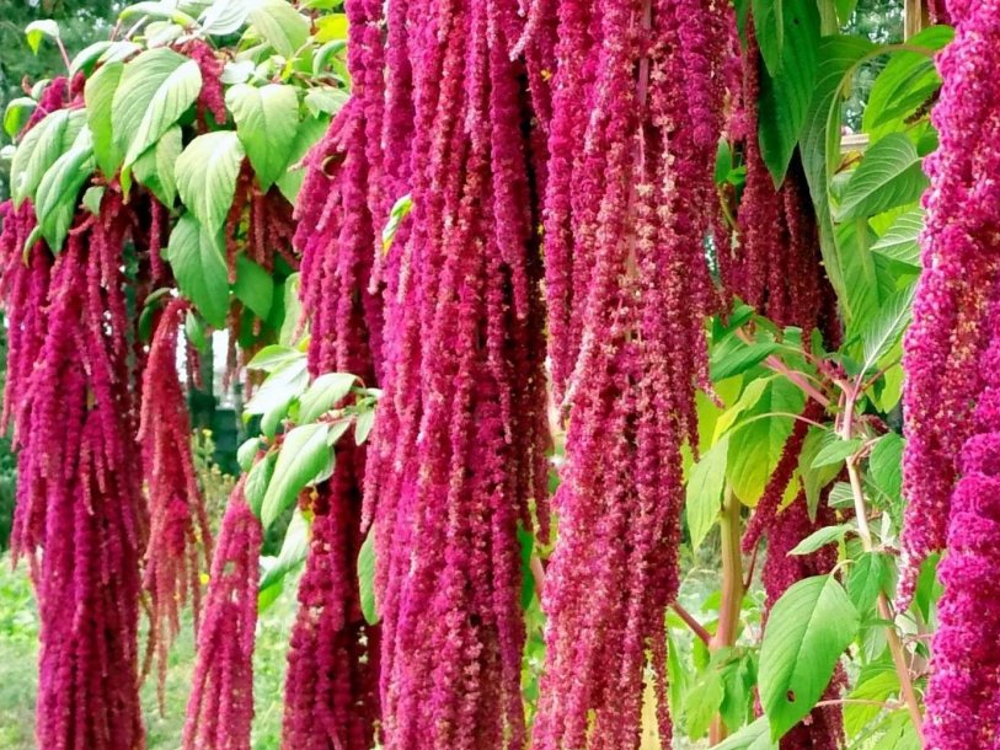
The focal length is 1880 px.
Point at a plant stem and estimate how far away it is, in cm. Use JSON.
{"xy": [869, 546], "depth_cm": 129.2}
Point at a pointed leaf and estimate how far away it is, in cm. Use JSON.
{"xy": [803, 648], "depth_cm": 120.2}
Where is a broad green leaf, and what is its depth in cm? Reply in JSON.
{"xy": [829, 140], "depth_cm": 121.2}
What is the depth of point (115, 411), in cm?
191.5
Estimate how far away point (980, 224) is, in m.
0.807
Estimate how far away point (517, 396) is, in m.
1.079
